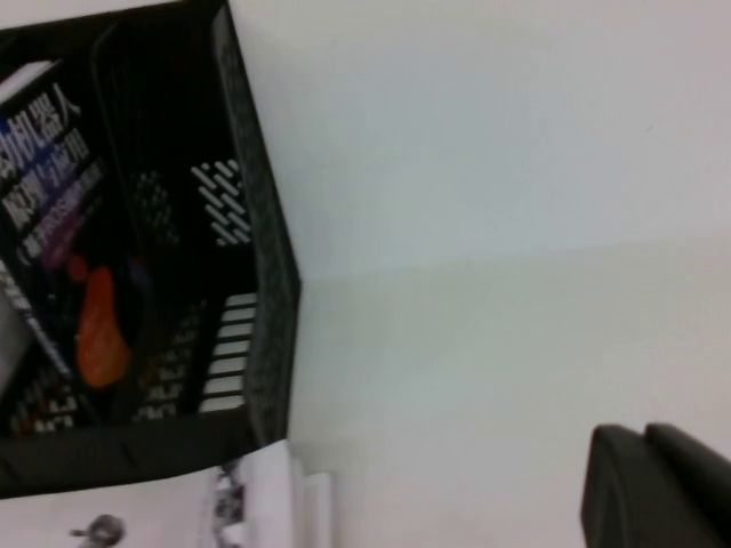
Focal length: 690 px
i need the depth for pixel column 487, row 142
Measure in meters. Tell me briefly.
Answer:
Depth: 0.603 m.
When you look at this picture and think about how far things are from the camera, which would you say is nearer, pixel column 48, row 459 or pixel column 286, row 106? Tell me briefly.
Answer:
Pixel column 48, row 459 is closest.
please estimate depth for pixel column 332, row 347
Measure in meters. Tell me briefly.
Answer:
Somewhere near 0.594 m.
